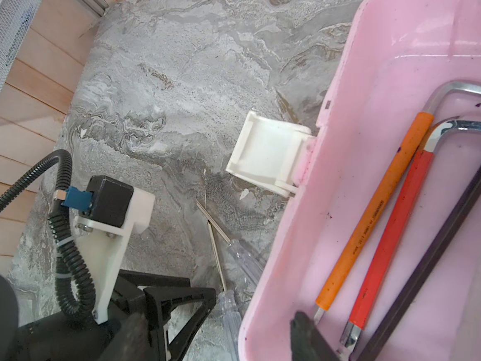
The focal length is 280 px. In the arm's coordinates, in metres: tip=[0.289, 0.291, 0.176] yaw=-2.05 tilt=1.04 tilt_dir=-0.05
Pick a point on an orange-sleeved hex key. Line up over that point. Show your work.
Orange-sleeved hex key: at (423, 121)
Spot straight below the gripper: (328, 316)
Offset right in the image ≈ 0.093 m
Offset up in the image ≈ 0.124 m
Image right, in the arm's axes = (cos(yaw), sin(yaw)) = (cos(-2.05), sin(-2.05)) = (-0.461, -0.887)
Image up, in the arm's axes = (-sin(yaw), cos(yaw)) = (0.887, -0.461)
Move = offset right * image right + offset up * image up = 0.093 * (-0.461, -0.887) + 0.124 * (0.887, -0.461) = (0.067, -0.140) m
Goal = tip + move = (0.289, 0.291) + (0.067, -0.140) = (0.356, 0.151) m
Distance to move = sqrt(0.067^2 + (-0.140)^2) = 0.155 m
Already lined up (within 0.02 m)? 0.155 >= 0.02, so no
